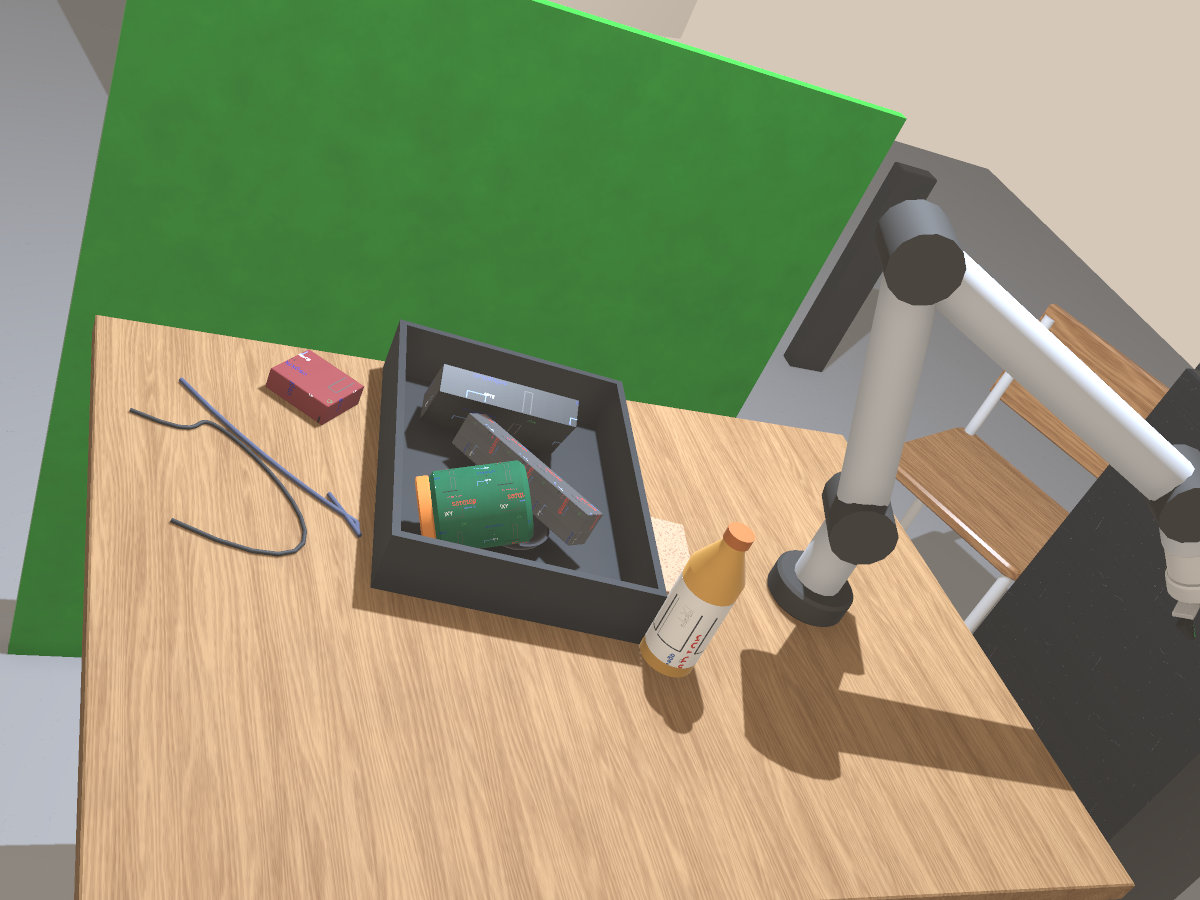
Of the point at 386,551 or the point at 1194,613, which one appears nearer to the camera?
the point at 386,551

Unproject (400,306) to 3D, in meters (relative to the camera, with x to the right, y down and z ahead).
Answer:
(-0.299, -0.215, 1.852)

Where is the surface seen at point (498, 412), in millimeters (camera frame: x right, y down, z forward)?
(-121, -45, 1466)

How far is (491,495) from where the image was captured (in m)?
1.27

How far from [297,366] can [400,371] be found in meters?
0.12

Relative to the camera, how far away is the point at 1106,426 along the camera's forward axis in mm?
1346

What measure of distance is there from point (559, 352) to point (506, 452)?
0.60 m

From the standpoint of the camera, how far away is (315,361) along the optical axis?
1468mm

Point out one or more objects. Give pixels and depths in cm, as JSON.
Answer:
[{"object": "box", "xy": [314, 386], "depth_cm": 142.9}]

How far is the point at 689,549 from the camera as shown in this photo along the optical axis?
1.52 meters

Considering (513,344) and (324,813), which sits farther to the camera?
(513,344)

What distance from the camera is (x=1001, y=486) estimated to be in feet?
9.80

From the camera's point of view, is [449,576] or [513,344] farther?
[513,344]

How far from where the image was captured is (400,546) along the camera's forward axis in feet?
4.01

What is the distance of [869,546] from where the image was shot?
4.687ft

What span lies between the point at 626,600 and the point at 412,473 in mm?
299

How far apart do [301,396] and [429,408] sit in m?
0.15

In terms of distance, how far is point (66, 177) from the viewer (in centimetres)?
329.7
